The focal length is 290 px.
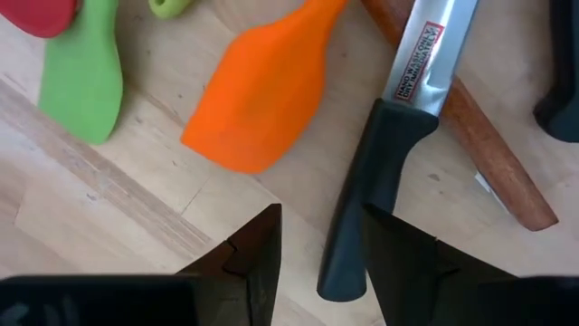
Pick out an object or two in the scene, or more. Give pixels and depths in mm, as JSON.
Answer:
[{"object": "orange spatula", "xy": [263, 94], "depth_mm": 104}, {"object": "knife", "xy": [384, 167], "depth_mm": 111}]

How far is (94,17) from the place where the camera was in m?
0.106

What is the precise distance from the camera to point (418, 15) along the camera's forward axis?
89mm

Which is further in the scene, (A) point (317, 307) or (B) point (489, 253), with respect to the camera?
(A) point (317, 307)

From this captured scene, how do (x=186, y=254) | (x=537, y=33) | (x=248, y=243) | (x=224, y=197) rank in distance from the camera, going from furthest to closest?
(x=186, y=254), (x=224, y=197), (x=537, y=33), (x=248, y=243)

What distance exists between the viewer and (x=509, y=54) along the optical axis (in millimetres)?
100

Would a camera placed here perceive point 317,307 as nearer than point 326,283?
No

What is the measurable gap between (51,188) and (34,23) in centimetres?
10.2

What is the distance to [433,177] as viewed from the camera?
12.3cm

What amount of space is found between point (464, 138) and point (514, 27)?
0.128 ft

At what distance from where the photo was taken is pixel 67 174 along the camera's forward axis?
0.162 meters

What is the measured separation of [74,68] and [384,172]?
136mm

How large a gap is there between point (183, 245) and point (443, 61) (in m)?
0.156

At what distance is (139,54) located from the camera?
0.125 m

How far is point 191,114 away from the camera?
13.2 centimetres

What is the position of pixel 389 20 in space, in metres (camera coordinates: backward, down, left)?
(-0.097, -0.048, -0.033)

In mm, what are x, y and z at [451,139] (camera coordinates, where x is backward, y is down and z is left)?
(-115, -10, -63)

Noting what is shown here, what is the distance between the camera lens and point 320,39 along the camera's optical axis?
0.094 metres
